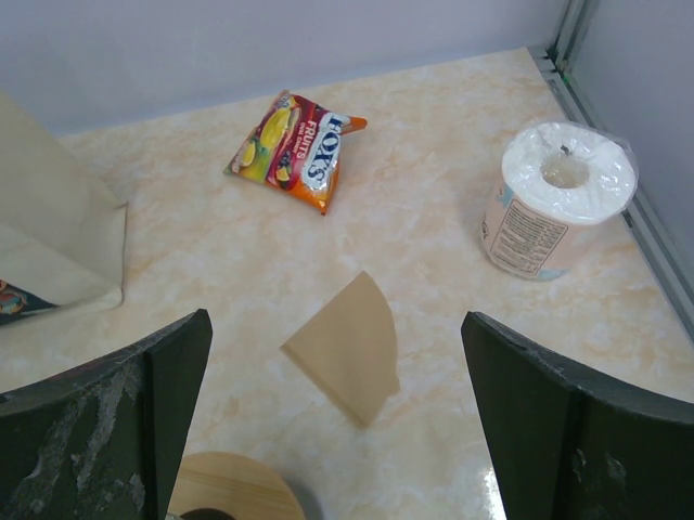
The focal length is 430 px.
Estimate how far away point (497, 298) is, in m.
0.425
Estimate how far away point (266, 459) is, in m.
0.378
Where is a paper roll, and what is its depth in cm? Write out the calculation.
Pixel: (567, 178)
Endpoints: (518, 274), (590, 130)
Apparent span = sqrt((590 - 518)**2 + (274 - 130)**2) = 161 px
Actual span ~ 14.3 cm
Depth = focal length * actual span / apparent span = 430 * 14.3 / 161 = 38.2 cm
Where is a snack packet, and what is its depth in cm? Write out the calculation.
Pixel: (290, 152)
Endpoints: (278, 188), (313, 103)
Apparent span = sqrt((313 - 278)**2 + (188 - 103)**2) = 92 px
Actual span ~ 10.4 cm
Depth = focal length * actual span / apparent span = 430 * 10.4 / 92 = 48.6 cm
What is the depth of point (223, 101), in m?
0.616
